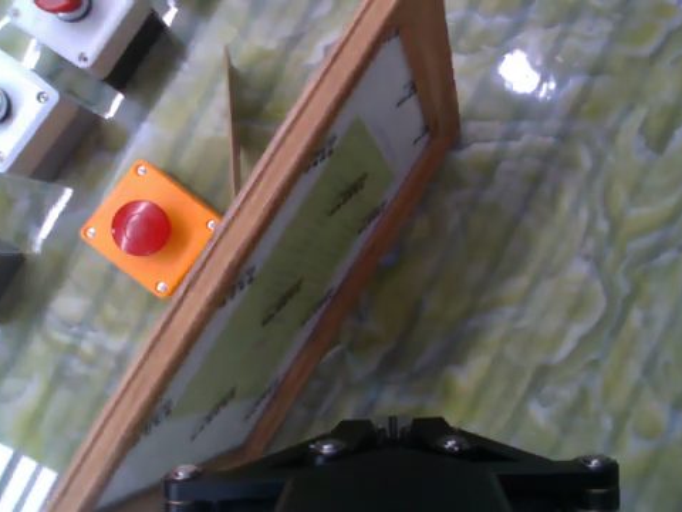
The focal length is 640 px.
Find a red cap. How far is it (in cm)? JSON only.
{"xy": [141, 226], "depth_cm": 46.7}
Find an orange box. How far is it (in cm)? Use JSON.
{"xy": [158, 270], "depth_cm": 48.2}
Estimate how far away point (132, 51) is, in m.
0.506
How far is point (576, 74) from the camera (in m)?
0.541
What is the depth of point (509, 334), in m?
0.543
